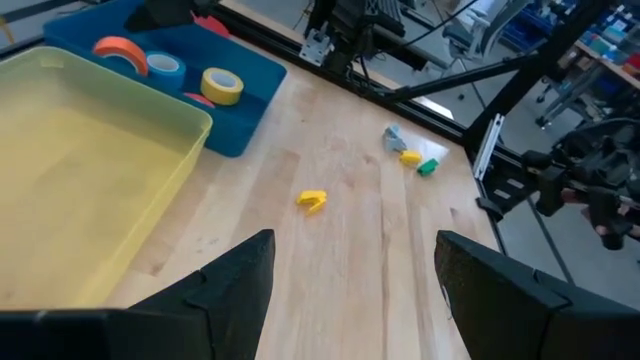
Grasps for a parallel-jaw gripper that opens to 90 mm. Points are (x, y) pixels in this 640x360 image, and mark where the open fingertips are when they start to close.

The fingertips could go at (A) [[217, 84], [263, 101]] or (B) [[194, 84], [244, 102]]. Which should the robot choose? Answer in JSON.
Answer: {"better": "B", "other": "finger_hits_object"}

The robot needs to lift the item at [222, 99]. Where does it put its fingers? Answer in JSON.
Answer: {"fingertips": [[193, 83], [246, 100]]}

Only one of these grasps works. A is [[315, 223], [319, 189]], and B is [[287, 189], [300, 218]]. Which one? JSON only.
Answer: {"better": "A", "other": "misses"}

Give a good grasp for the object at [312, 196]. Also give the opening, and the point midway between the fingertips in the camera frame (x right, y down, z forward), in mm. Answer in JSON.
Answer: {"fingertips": [[302, 188], [318, 218]], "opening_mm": 50, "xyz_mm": [-16, 26, 428]}

